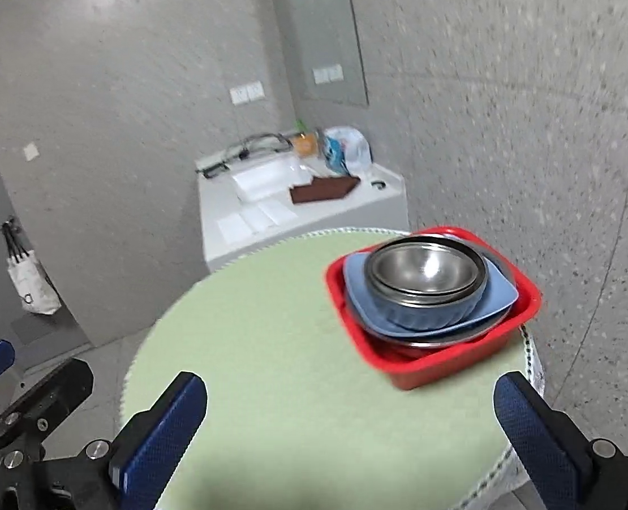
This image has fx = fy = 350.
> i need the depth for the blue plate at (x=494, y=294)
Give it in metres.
The blue plate at (x=494, y=294) sits about 0.334 metres away.
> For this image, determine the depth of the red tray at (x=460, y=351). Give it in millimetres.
About 298 millimetres from the camera.
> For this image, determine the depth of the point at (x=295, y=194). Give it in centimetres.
108.6 centimetres from the camera.
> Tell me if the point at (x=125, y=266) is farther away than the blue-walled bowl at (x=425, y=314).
Yes
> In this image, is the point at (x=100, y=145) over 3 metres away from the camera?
No
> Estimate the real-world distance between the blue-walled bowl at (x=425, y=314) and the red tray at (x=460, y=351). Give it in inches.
It comes to 2.0 inches.
